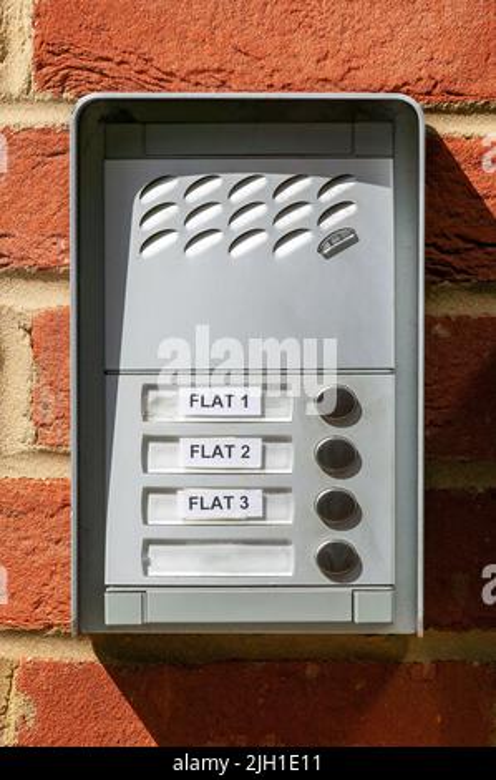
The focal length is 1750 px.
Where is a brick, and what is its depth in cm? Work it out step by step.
Location: (52, 377)
Edges: (50, 309), (52, 447)
Apparent size = sqrt((52 - 50)**2 + (447 - 309)**2) = 138 px
Physical size ~ 6.2 cm
Depth = focal length * physical size / apparent size = 1750 * 6.2 / 138 = 78.6 cm
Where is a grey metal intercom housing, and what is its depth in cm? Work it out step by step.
Location: (246, 437)
Edges: (246, 98), (251, 631)
Apparent size = sqrt((251 - 246)**2 + (631 - 98)**2) = 533 px
Physical size ~ 22.4 cm
Depth = focal length * physical size / apparent size = 1750 * 22.4 / 533 = 73.5 cm
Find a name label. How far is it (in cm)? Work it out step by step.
Location: (219, 400)
Edges: (178, 400), (261, 402)
Apparent size = sqrt((261 - 178)**2 + (402 - 400)**2) = 83 px
Physical size ~ 3.5 cm
Depth = focal length * physical size / apparent size = 1750 * 3.5 / 83 = 73.8 cm
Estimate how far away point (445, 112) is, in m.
0.787
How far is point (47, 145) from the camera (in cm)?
78.8
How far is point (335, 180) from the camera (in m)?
0.738
